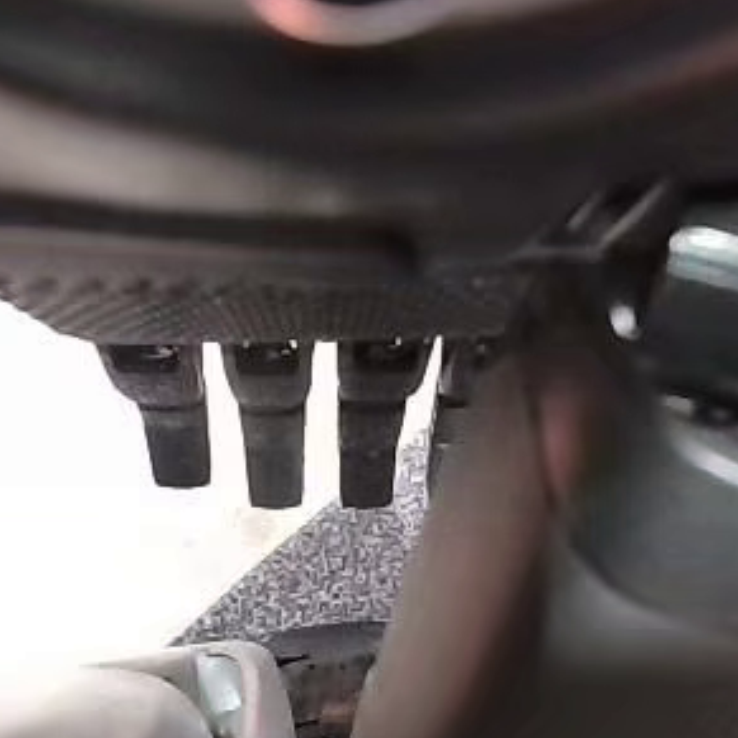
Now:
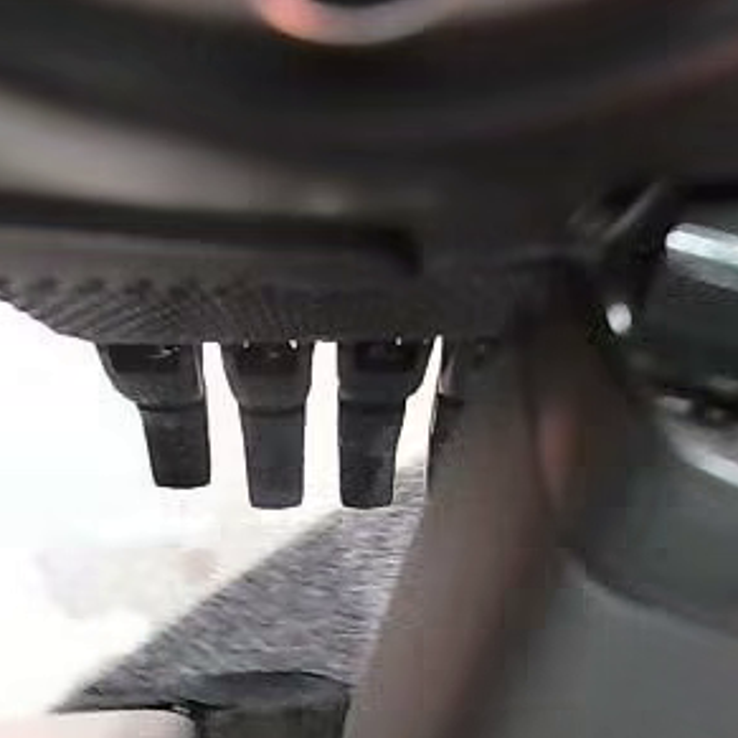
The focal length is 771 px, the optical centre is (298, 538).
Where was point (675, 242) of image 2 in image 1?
on the gripper
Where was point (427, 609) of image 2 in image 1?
on the gripper
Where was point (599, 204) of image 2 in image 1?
on the gripper
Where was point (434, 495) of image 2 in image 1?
on the gripper
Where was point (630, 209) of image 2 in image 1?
on the gripper
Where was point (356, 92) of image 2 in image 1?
on the gripper
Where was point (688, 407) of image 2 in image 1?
on the gripper
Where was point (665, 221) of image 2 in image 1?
on the gripper
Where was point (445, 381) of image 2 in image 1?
on the gripper
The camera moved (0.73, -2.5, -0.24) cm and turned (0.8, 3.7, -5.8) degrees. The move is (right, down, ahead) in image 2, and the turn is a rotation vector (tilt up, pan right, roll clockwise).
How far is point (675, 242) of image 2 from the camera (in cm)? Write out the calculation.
Match in image 1: it moves with the camera, so can't triangulate
Estimated depth ≈ 5.4 cm
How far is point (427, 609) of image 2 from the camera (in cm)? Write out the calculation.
Match in image 1: it moves with the camera, so can't triangulate
Estimated depth ≈ 8.3 cm
